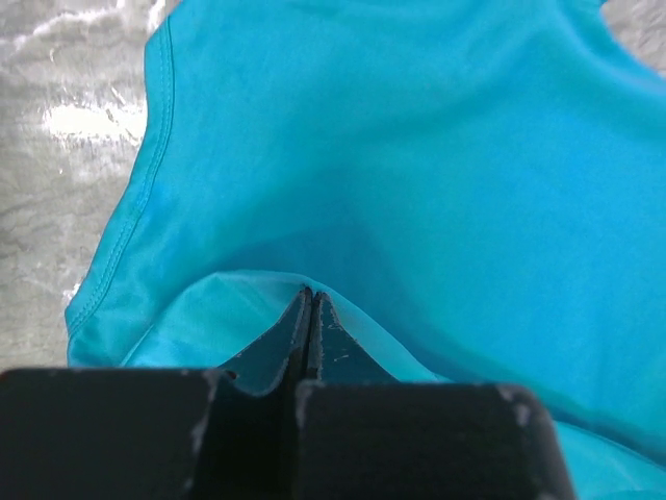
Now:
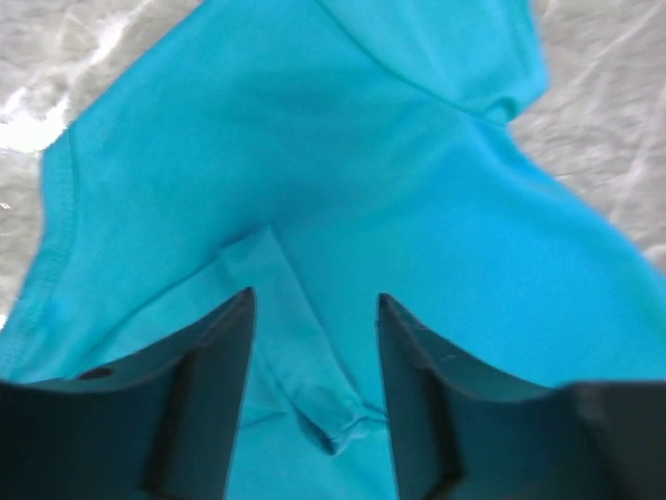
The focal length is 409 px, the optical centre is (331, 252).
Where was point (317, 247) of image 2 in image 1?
[393, 143]
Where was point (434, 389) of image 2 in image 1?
on the gripper
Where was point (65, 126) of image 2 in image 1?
[163, 20]
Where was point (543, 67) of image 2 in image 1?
out of view
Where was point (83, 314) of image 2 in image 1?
[182, 198]
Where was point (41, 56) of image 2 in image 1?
out of view
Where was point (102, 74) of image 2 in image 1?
out of view
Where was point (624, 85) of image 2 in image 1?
out of view
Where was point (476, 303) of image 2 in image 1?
[559, 212]
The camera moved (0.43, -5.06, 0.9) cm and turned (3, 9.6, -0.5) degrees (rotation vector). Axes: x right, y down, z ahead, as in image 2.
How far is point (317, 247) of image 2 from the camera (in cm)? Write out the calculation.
Match in image 1: (393, 143)
Lens distortion: small
With the camera's turn undone = (393, 143) rotated by (-3, -9.6, 0.5) degrees = (324, 167)
Shift in y = 167 - 247 = -80 px
Pixels from centre = 167 - 252 = -85 px
Depth = (focal length * move down - pixels from centre * move ahead) / shift = (409 * (-5.06) - (-85) * 0.9) / (-80) = (-2069.54 - (-76.5)) / (-80) = -1993.04 / (-80) = 24.9 cm
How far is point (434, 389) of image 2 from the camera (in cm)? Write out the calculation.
Match in image 1: it moves with the camera, so can't triangulate
Depth by eye: about 7.1 cm
